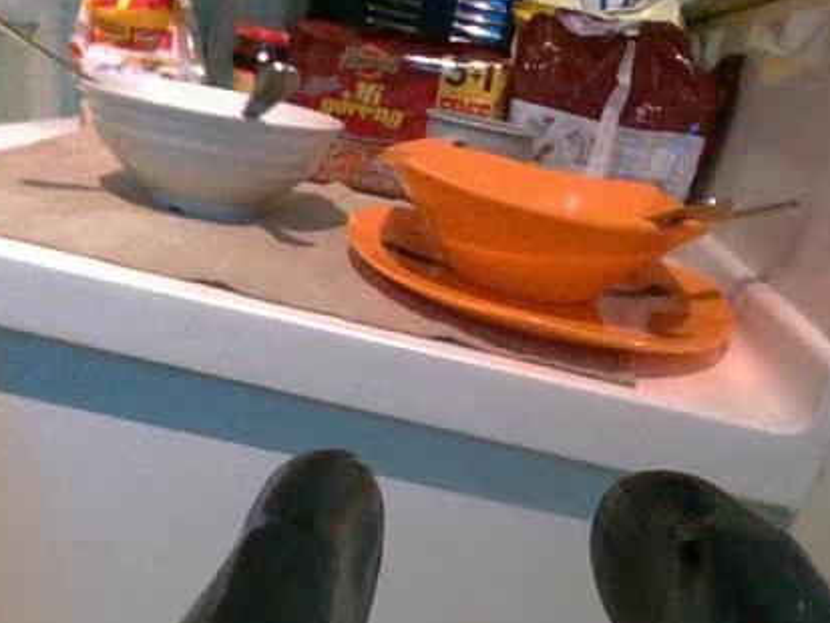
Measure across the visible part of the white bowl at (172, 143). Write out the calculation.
Real size: about 12.3 cm
Opposite edges: (94, 125), (306, 174)
Size in the image = sqrt((306 - 94)^2 + (174 - 125)^2) = 218 px
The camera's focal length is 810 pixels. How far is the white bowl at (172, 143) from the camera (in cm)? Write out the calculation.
Distance from the camera = focal length * real size / size in the image = 810 * 12.3 / 218 = 45.7 cm
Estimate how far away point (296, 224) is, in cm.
50.9
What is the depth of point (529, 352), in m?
0.363
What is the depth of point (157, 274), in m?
0.361
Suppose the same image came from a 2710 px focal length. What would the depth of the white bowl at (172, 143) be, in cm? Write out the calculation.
Distance from the camera = focal length * real size / size in the image = 2710 * 12.3 / 218 = 152.9 cm
